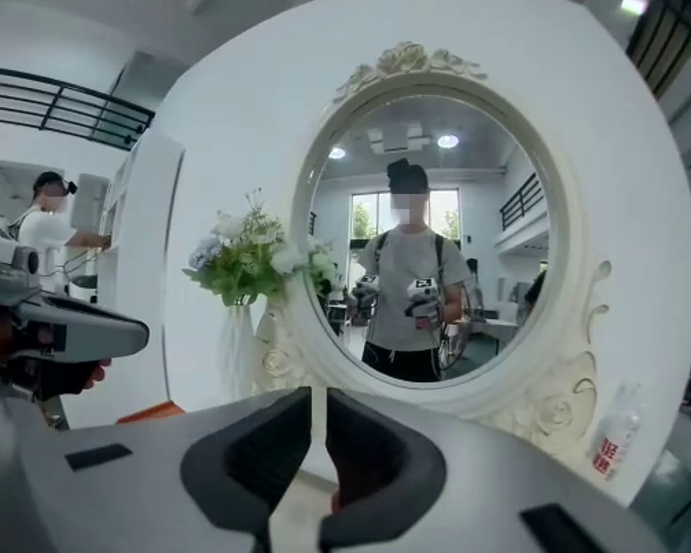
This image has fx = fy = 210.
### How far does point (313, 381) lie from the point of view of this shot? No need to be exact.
14 in

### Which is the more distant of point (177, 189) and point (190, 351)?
point (177, 189)

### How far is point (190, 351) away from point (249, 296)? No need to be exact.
27 in

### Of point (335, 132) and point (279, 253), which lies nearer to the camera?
point (279, 253)

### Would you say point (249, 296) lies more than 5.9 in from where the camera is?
yep

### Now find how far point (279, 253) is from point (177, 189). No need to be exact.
42 in

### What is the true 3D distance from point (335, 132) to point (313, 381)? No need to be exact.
20 in

